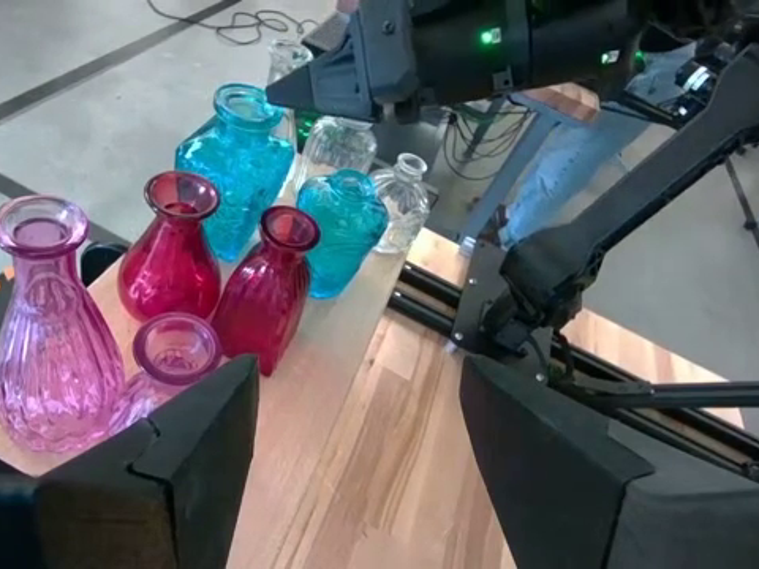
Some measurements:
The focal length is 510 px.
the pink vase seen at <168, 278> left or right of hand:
left
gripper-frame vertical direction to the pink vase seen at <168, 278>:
down
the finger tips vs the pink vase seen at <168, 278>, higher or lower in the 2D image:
lower
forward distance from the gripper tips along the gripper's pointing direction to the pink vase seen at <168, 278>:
206 millimetres
